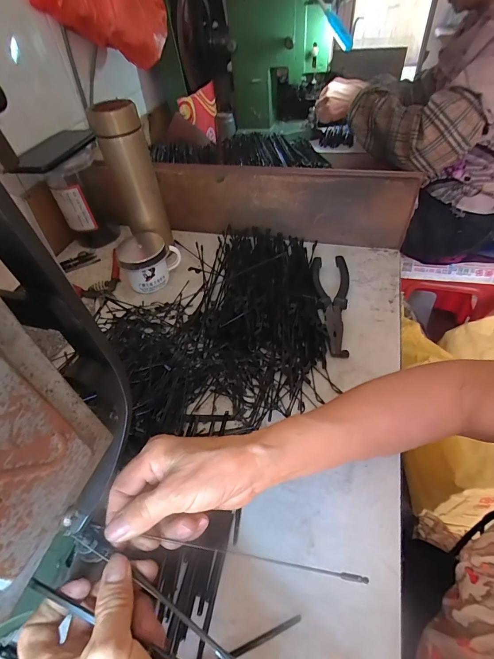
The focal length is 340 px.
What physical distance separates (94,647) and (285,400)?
249 mm

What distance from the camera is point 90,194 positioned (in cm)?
61.9

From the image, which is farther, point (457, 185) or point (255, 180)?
point (457, 185)

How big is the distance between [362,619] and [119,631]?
175 millimetres

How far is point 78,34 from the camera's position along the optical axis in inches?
22.58

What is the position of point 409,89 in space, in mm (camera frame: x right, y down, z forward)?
(413, -610, 860)

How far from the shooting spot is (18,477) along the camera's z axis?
0.453 ft

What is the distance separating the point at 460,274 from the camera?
892 mm

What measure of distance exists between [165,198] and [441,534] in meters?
0.64

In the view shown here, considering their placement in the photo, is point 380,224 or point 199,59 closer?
point 380,224

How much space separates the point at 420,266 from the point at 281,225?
0.53 meters

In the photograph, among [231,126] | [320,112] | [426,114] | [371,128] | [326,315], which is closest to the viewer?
[326,315]

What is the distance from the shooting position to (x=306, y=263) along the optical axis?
1.731 feet

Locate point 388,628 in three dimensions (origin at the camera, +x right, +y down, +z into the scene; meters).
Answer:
(0.102, 0.215, 0.244)

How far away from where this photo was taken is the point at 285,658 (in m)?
0.24

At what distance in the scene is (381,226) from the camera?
0.53 metres

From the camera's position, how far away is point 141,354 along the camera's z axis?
16.19 inches

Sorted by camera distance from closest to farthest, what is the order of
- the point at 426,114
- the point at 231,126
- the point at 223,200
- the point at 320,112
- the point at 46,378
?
1. the point at 46,378
2. the point at 223,200
3. the point at 426,114
4. the point at 320,112
5. the point at 231,126

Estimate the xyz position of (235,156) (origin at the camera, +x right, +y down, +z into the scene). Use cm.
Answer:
(-2.6, -39.7, 77.6)

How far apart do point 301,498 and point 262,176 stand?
448 mm

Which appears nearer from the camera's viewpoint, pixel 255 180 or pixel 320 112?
pixel 255 180

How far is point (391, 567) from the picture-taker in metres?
0.27

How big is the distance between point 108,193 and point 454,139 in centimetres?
65.4
